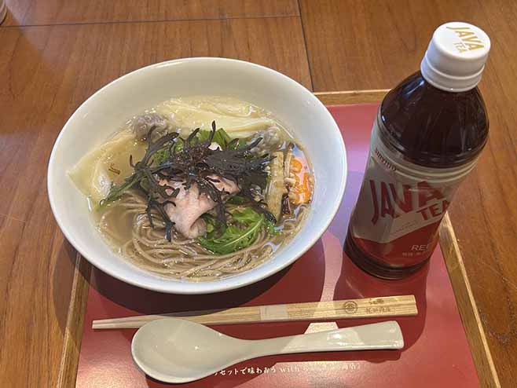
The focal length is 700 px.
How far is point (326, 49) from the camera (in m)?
0.678
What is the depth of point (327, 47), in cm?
67.9
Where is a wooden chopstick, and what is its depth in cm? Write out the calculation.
Location: (280, 312)
Endpoints: (92, 323), (415, 305)
Span in the image = √((415 - 92)² + (323 - 305)²) = 324 px
Actual span ≈ 21.9 cm
Depth = focal length × actual span / span in the image = 700 × 21.9 / 324 = 47.3 cm
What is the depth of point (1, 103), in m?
0.635
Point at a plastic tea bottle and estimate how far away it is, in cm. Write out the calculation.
Location: (421, 154)
Endpoints: (374, 274), (471, 24)
Span in the image = √((471 - 374)² + (274 - 24)²) = 268 px
Actual span ≈ 15.8 cm
Depth = focal length × actual span / span in the image = 700 × 15.8 / 268 = 41.3 cm
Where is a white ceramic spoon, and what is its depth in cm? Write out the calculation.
Location: (225, 351)
Endpoints: (133, 353), (400, 337)
Span in the image = √((400 - 133)² + (353 - 337)²) = 267 px
Actual span ≈ 17.3 cm
Depth = focal length × actual span / span in the image = 700 × 17.3 / 267 = 45.4 cm
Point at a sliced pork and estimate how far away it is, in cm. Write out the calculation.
Location: (194, 206)
Endpoints: (172, 221), (228, 179)
Span in the image = √((228 - 172)² + (221 - 179)²) = 70 px
Actual span ≈ 5.0 cm
Depth = focal length × actual span / span in the image = 700 × 5.0 / 70 = 50.0 cm
